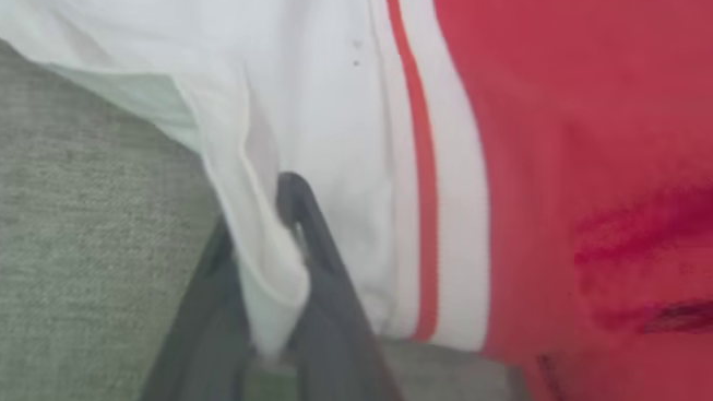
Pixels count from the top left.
### Estimate the camera's range to the point at 216,54.
Options: 54 millimeters | 168 millimeters | 79 millimeters | 115 millimeters
115 millimeters

### What's the camera depth reading for the point at 23,0?
Options: 218 millimeters | 108 millimeters
108 millimeters

### Let me check the distance from the point at 235,55 to the point at 16,110.
Options: 30 millimeters | 51 millimeters | 86 millimeters
51 millimeters

### Quick check: how far is the point at 216,54 from the point at 23,0?
Options: 46 millimeters | 73 millimeters
46 millimeters

### Looking at this photo, what's the depth of the point at 444,393?
Options: 183 millimeters | 267 millimeters | 388 millimeters | 126 millimeters
126 millimeters

